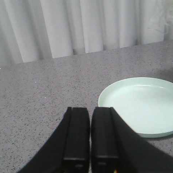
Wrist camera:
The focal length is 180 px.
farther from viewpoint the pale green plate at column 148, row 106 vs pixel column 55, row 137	the pale green plate at column 148, row 106
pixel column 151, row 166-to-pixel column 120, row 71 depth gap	46 cm
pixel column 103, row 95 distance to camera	40 cm
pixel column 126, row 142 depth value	8 cm
